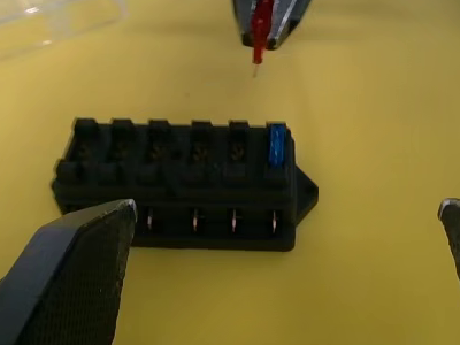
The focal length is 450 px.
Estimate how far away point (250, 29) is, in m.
0.17
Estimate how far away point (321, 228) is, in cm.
17.1
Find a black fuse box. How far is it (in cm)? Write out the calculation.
Position in the image: (211, 186)
Edges: (54, 179), (316, 187)
Apparent size = √((316 - 54)² + (187 - 179)²) = 262 px
True size ≈ 9.8 cm
Depth = focal length · true size / apparent size = 450 · 9.8 / 262 = 16.8 cm
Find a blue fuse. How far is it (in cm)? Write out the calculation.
Position in the image: (276, 146)
Edges: (276, 167), (277, 123)
Apparent size = √((277 - 276)² + (167 - 123)²) = 44 px
True size ≈ 1.6 cm
Depth = focal length · true size / apparent size = 450 · 1.6 / 44 = 16.4 cm
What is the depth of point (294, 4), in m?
0.16
